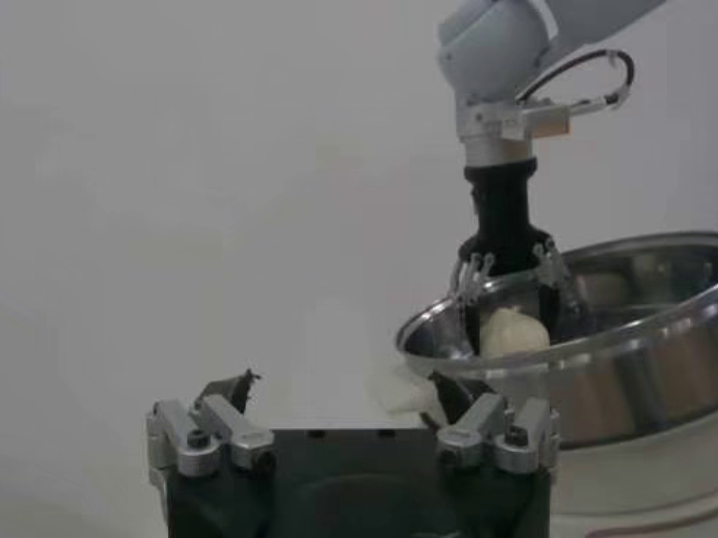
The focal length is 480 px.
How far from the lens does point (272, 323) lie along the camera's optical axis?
69.6cm

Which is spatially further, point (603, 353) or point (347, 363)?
point (347, 363)

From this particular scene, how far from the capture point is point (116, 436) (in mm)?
666

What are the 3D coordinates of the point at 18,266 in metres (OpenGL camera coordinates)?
(-0.472, 0.003, -0.623)

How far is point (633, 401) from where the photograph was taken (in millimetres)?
331

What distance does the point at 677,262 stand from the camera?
0.480m

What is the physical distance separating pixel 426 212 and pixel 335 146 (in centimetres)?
16.5

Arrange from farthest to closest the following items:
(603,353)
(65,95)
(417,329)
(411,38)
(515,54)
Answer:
(411,38) → (65,95) → (417,329) → (515,54) → (603,353)

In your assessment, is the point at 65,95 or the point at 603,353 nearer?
the point at 603,353

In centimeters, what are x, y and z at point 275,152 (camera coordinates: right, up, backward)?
(-12.1, 16.6, -68.0)

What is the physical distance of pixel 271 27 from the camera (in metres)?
0.669

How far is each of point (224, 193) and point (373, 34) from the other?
1.034 feet

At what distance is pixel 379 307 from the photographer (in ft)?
2.370

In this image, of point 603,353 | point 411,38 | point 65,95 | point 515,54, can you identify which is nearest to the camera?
point 603,353

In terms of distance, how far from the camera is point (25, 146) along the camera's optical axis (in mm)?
613

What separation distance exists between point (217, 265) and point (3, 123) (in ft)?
1.123

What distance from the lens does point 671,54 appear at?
0.793 m

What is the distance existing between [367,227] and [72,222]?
0.416m

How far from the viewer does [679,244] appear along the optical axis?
0.474 meters

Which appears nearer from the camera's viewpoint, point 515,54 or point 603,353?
point 603,353

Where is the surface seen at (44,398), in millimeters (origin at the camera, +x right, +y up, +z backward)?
(-448, -184, -643)

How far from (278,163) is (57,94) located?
1.024ft

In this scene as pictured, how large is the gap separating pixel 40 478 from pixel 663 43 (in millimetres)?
1148
